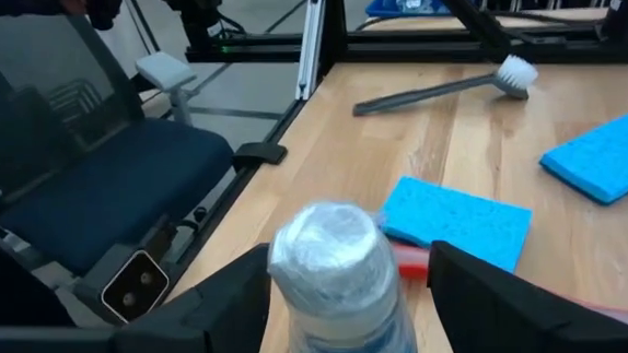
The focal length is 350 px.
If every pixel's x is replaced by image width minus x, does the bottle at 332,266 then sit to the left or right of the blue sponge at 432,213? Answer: Right.
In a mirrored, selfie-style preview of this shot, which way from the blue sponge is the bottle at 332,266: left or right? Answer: Right.
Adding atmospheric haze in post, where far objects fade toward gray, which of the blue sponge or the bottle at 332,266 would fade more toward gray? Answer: The blue sponge.
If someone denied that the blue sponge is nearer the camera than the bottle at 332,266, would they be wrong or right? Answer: Right.
